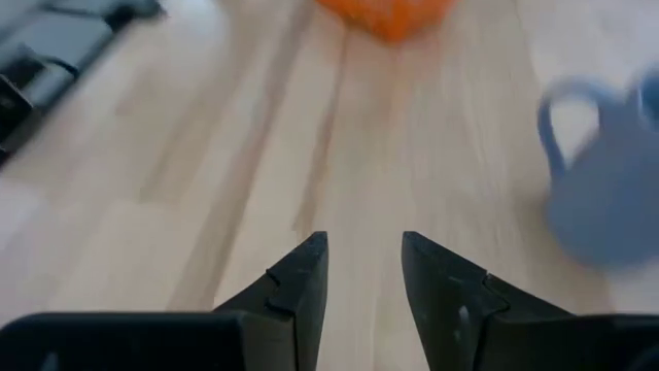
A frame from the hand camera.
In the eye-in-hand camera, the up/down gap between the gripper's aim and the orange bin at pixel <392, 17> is 0.097 m up.
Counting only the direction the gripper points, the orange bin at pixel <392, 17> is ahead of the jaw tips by 0.260 m.
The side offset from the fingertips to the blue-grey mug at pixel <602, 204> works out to 0.135 m right.
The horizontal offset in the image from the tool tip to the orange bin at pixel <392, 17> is 0.048 m right.
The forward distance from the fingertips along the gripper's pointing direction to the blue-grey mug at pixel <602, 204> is 0.068 m.
